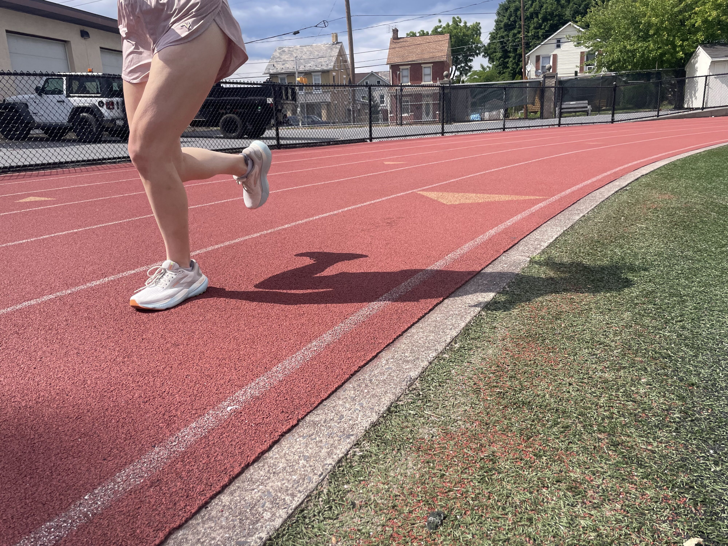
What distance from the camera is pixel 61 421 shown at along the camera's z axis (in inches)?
71.2

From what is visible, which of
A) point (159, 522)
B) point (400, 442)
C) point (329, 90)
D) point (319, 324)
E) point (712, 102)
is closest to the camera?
point (159, 522)

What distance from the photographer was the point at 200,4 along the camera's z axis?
247 cm

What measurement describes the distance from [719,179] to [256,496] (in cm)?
690

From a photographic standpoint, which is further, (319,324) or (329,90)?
(329,90)

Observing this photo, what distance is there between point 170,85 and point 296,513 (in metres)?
2.03

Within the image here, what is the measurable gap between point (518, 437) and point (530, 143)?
13.5m

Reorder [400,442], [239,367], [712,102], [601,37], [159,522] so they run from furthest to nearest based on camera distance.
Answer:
[601,37] > [712,102] > [239,367] > [400,442] > [159,522]

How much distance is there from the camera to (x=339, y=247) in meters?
4.03

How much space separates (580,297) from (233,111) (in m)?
14.0

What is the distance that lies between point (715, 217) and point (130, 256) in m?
4.79

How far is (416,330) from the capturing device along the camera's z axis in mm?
2477

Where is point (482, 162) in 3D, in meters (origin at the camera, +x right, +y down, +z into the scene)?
(2.18, -2.03, 9.54)

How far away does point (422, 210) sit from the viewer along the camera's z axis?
522 cm

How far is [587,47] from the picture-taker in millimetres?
44938

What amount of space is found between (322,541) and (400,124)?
23.5m

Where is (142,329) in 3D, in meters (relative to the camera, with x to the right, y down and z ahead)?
(-1.10, 0.28, 2.56)

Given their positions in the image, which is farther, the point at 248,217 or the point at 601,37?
the point at 601,37

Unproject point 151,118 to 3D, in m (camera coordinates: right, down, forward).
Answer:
(-1.03, -0.75, 2.51)

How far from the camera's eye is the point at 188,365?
2.18m

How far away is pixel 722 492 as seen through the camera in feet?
4.52

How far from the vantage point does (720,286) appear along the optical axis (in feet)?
9.37

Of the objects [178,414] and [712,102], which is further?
[712,102]
